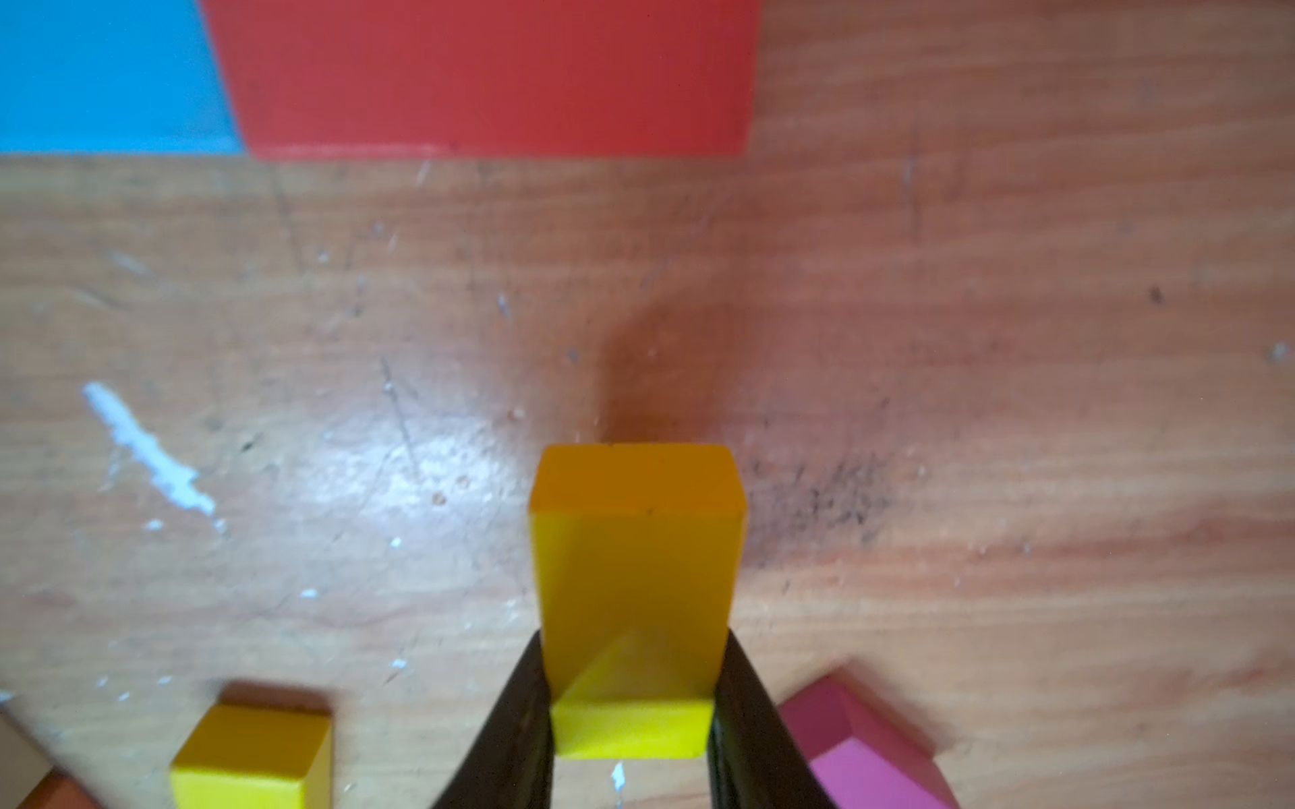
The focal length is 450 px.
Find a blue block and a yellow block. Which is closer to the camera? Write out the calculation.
Blue block: pixel (110, 79), depth ~ 5.2 cm
Yellow block: pixel (622, 655), depth ~ 7.5 cm
Depths: 5.2 < 7.5
Closer to the camera: blue block
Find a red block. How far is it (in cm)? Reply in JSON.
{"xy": [348, 77], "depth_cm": 5.3}
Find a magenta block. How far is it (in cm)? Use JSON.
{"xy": [874, 770], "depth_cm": 11.8}
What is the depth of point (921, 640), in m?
0.122
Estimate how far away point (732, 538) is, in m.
0.064
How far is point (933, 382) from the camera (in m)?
0.091
